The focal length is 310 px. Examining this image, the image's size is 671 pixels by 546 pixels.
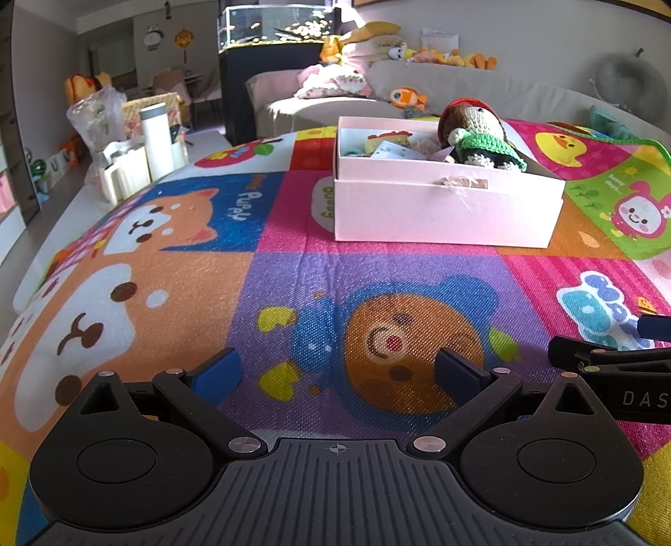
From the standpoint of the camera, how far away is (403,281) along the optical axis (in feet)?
0.660

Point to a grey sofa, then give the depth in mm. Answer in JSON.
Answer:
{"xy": [461, 87], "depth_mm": 1134}

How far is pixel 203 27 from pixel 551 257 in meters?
5.419

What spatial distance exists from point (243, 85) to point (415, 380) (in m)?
2.275

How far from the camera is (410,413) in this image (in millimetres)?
128

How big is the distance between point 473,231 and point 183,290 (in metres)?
0.215

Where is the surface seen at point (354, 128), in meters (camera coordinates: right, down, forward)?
(0.019, -0.175, 0.341)

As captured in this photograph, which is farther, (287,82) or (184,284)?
(287,82)

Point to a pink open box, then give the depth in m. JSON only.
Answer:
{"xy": [444, 209], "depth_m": 0.218}

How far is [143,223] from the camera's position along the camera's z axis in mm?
268

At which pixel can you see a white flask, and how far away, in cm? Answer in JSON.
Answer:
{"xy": [157, 139], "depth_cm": 54.9}

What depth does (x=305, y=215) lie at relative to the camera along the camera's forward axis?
273 mm

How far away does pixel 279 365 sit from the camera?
148 millimetres

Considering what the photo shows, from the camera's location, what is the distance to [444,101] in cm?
123.1

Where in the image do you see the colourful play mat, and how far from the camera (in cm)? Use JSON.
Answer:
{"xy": [293, 269], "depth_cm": 21.0}

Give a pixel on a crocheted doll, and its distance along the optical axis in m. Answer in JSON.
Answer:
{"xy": [478, 139], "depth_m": 0.218}

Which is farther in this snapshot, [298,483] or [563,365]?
[563,365]

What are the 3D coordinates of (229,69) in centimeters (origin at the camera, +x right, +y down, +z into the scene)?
(-75.0, -143.4, 172.4)

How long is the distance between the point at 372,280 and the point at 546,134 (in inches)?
20.44

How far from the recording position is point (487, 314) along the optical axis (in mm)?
176

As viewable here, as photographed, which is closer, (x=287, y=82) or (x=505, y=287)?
(x=505, y=287)

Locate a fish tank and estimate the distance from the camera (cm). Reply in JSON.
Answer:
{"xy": [276, 25], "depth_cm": 176.3}

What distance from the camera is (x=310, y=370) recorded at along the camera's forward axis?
14.7cm
